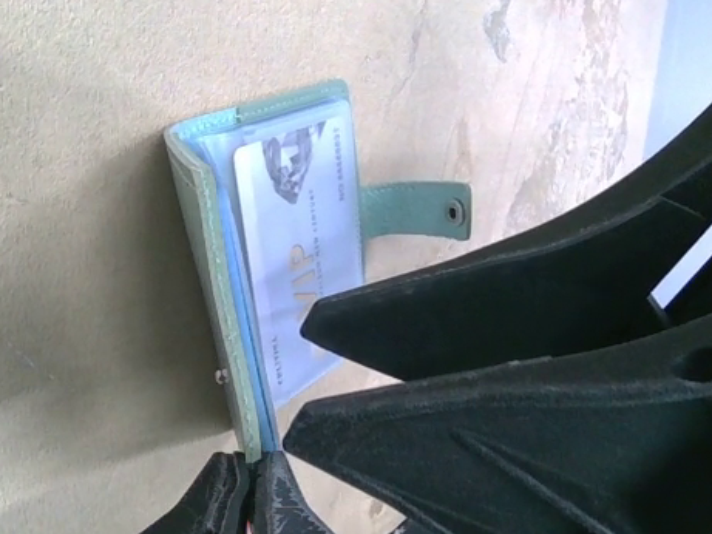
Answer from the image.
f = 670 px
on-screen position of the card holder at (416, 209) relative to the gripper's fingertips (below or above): above
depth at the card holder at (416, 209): 0.25 metres
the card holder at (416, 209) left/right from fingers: right 0.06 metres
